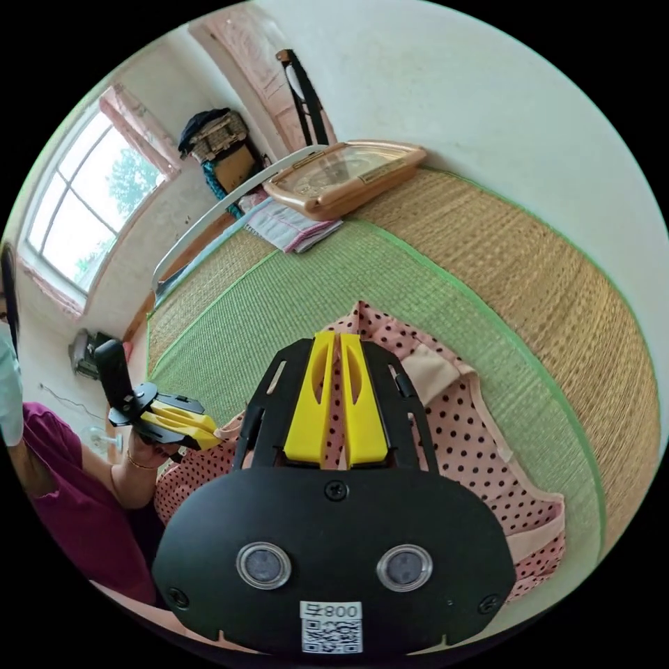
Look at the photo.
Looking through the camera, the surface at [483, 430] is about 158 mm away.
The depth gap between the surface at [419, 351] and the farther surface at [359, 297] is 81 mm.
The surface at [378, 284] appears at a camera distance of 292 mm.
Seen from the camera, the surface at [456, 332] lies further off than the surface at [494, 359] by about 33 mm.
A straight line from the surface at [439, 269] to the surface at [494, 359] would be 151 mm long.
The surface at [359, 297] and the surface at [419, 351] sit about 127 mm from each other.
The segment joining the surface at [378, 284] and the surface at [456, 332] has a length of 137 mm.
